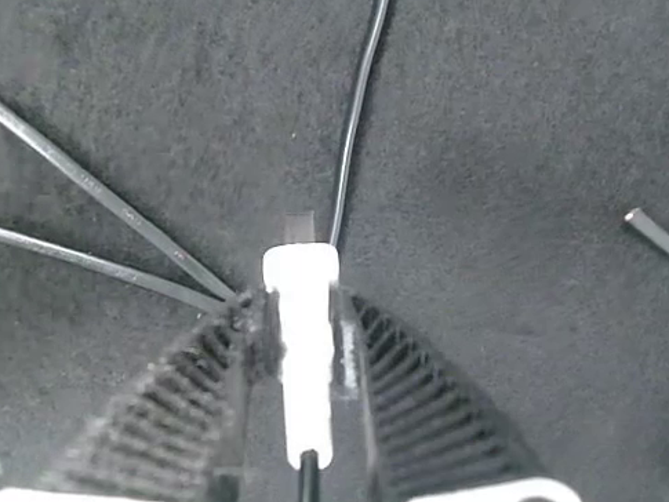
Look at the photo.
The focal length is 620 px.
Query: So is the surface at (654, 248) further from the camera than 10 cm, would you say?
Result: Yes
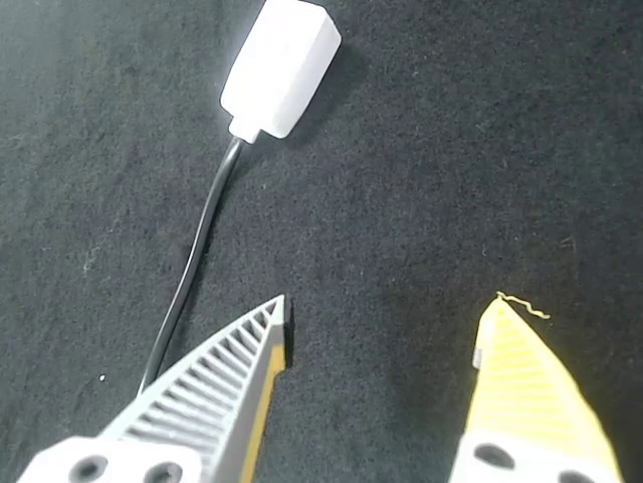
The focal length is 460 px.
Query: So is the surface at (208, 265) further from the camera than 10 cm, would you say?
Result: Yes
